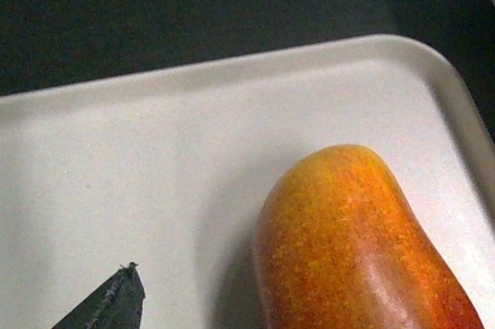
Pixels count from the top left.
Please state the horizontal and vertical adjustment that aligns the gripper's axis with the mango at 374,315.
0.008 m to the right and 0.023 m down
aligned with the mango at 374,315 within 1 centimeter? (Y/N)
N
